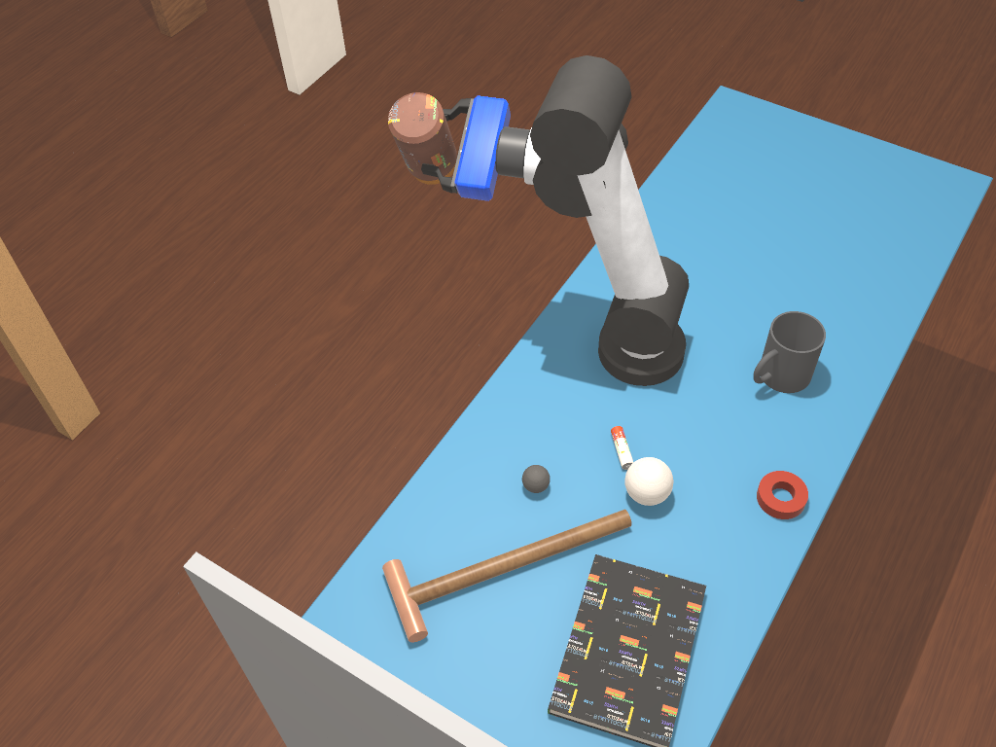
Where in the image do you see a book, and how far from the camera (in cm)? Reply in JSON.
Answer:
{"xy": [628, 652], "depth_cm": 130.5}

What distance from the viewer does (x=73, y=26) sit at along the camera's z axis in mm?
3616

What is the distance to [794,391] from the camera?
1563 millimetres

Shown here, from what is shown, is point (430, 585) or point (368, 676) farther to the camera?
point (430, 585)

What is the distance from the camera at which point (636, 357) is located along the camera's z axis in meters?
1.570

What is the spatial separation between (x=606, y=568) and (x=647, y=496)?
11.4cm

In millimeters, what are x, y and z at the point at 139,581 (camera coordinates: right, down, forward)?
(-796, 461, 2304)

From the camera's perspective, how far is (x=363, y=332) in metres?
2.729

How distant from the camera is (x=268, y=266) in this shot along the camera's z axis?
113.61 inches

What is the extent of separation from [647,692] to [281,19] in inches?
98.63

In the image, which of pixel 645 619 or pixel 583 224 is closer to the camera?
pixel 645 619

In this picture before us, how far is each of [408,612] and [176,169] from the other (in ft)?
7.228

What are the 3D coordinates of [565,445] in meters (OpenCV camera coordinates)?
(0.099, 0.106, 1.519)

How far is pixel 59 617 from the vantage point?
2257 millimetres

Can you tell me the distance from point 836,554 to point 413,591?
1282 millimetres

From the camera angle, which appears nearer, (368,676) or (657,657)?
(368,676)

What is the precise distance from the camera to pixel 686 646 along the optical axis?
1.307 metres

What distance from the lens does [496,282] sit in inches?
111.21
